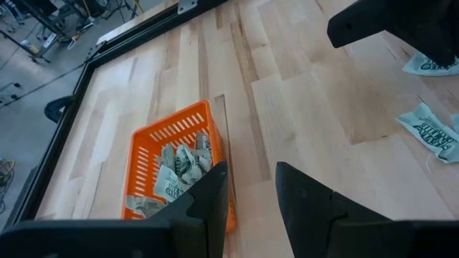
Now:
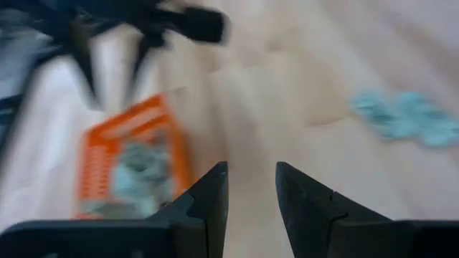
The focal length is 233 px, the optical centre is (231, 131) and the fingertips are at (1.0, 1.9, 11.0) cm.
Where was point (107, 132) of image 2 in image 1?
[153, 135]
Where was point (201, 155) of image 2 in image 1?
[240, 162]
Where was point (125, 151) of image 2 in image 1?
[170, 154]
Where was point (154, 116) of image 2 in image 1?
[196, 122]
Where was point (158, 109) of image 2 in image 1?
[200, 115]
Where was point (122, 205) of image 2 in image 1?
[162, 203]
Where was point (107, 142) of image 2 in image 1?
[154, 144]
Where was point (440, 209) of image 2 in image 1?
out of view
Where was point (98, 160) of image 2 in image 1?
[145, 160]
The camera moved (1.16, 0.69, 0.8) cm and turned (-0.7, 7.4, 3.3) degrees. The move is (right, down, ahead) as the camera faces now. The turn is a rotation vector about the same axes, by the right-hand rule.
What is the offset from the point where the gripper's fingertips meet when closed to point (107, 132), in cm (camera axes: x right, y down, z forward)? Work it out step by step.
In image 1: (153, 135)
Lens distortion: small, but the shift is too small to rely on once the turn is undone
Depth by eye ≈ 28.0 cm
Right of the camera ≈ -15.1 cm
Down from the camera ≈ 0.2 cm
Offset = (right, down, depth) − fingertips = (-15.1, 0.2, 28.0) − (1.0, 1.9, 11.0) = (-16.1, -1.7, 17.0) cm
Between the fingers? no
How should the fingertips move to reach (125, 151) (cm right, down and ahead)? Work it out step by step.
In image 1: (170, 154)
Lens distortion: small
Corrected for the turn = (170, 154) rotated by (0.7, -7.4, -3.3) degrees = (138, 157)
Parallax in x = 138 − 125 = 13 px
Pixels from centre = 138 − 231 = -93 px
Depth = (focal length × move right − pixels from centre × move ahead) ÷ parallax = (233 × 1.16 − (-93) × 0.8) ÷ 13 = (270.28 − (-74.4)) ÷ 13 = 344.68 ÷ 13 = 26.5 cm
Right of the camera = (x − centre x) × depth ÷ focal length = (125 − 231) × 26.5 ÷ 233 = -12.1 cm
Down from the camera = (y − centre y) × depth ÷ focal length = (151 − 131) × 26.5 ÷ 233 = 2.3 cm
Offset = (right, down, depth) − fingertips = (-12.1, 2.3, 26.5) − (1.0, 1.9, 11.0) = (-13.1, 0.4, 15.5) cm
Between the fingers? no
